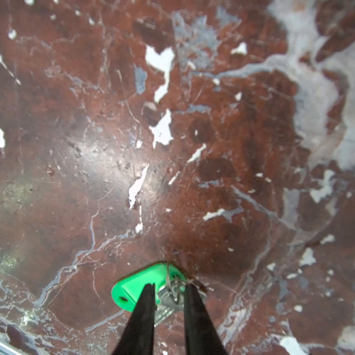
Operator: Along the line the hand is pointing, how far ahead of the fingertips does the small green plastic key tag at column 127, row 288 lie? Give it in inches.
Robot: Roughly 0.6 in
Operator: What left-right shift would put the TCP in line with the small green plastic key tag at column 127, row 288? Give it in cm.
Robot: Left by 2.2 cm
